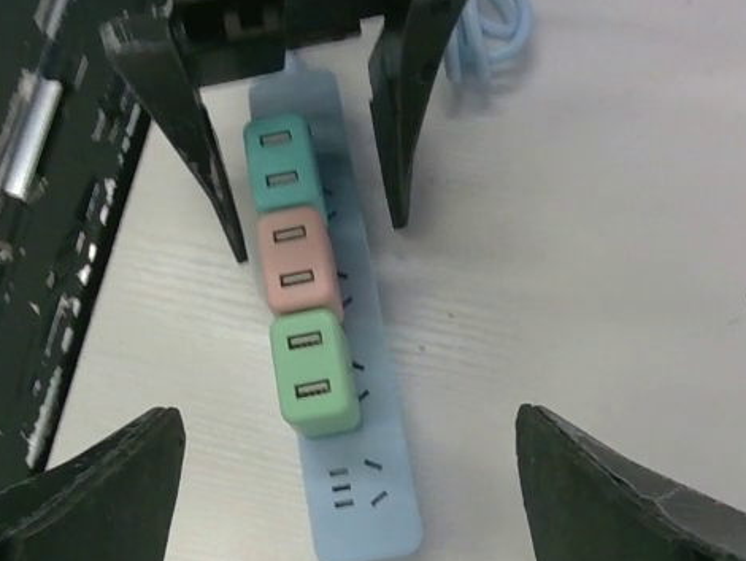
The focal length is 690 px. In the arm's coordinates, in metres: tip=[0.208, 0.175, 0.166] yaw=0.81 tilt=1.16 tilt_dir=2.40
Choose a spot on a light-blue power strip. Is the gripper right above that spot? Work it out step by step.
Light-blue power strip: at (354, 464)
Spot straight below the gripper: (370, 471)
Gap right in the image ≈ -0.006 m
Gap up in the image ≈ 0.002 m
Image right, in the arm's axes = (cos(yaw), sin(yaw)) = (cos(0.81), sin(0.81)) = (0.689, 0.724)
Image up, in the arm's axes = (-sin(yaw), cos(yaw)) = (-0.724, 0.689)
Move = gap right * image right + gap up * image up = -0.006 * (0.689, 0.724) + 0.002 * (-0.724, 0.689) = (-0.006, -0.003) m
Target = tip + move = (0.208, 0.175) + (-0.006, -0.003) = (0.202, 0.172) m
Distance to move = sqrt((-0.006)^2 + (-0.003)^2) = 0.007 m
Lined up (within 0.02 m)? 0.007 < 0.02, so yes
